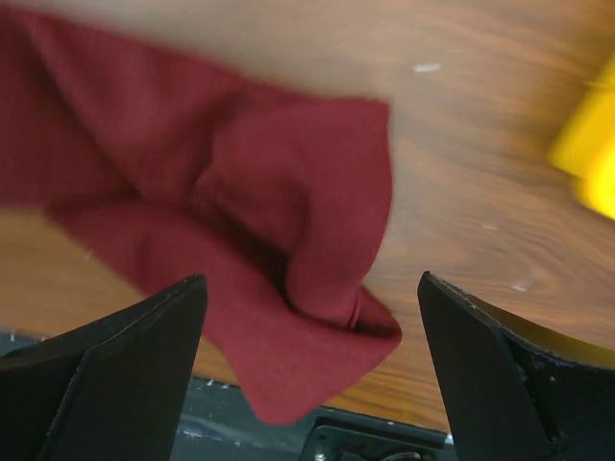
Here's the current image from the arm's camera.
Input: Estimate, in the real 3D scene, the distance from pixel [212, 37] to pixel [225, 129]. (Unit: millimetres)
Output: 52 millimeters
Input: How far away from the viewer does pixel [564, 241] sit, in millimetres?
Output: 279 millimeters
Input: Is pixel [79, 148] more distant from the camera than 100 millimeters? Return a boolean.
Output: true
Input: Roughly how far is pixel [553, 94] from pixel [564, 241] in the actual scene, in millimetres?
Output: 109 millimeters
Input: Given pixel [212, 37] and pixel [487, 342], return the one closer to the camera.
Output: pixel [487, 342]
